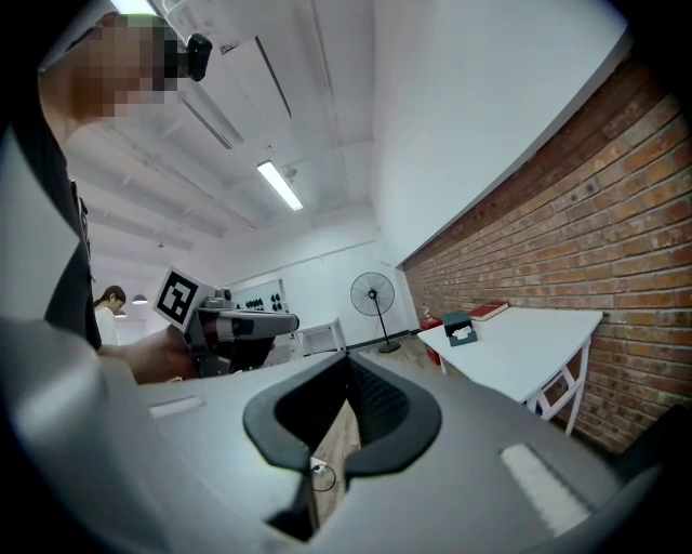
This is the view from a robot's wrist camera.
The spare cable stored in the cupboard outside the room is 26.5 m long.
[request] Let me know the depth of the spot at pixel [460, 137]. Report lengths in feet. Round it.
[reply] 2
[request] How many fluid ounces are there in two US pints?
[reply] There are 32 US fluid ounces in two US pints.
[request] How far does the box at pixel [462, 335] lie from the point of view of this shot in feet? Round it.
[reply] 2
[request] Next, the distance between the spot at pixel [396, 238] and the box at pixel [462, 335]. Report lengths in feet. Round it.
[reply] 7
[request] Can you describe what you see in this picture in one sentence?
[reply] A wide-angle view past the jaws of a gripper shows a bright room with a white table by a wall, a standing fan, and a person on the left beside another device carrying a black-and-white marker.
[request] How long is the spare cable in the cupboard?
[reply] The spare cable is 26.5 m long.
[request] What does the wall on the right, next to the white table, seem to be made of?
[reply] Reddish-brown brick
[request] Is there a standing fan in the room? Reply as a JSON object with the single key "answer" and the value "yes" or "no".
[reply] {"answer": "yes"}
